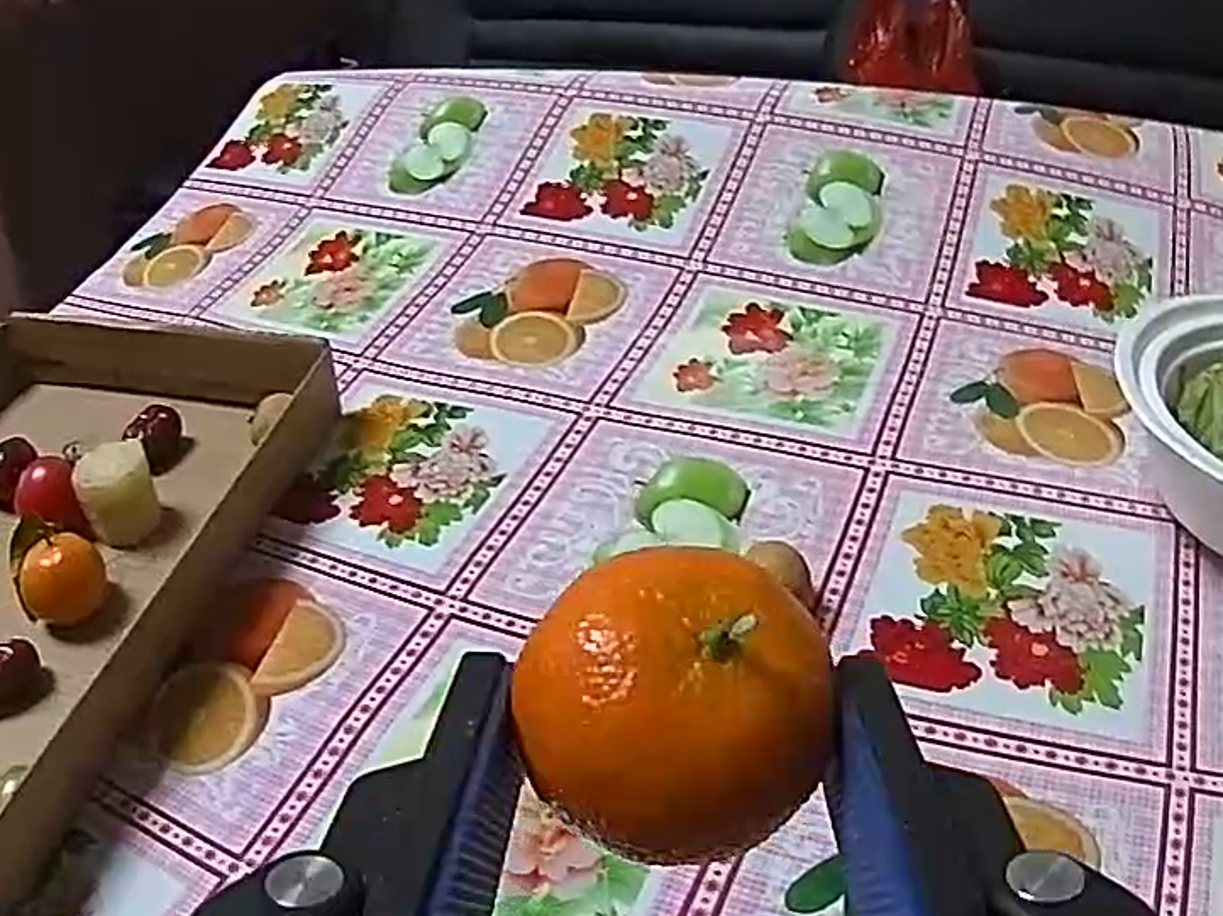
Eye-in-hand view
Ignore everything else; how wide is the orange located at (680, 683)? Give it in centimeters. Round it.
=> 3 cm
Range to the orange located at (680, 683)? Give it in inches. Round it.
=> 4 in
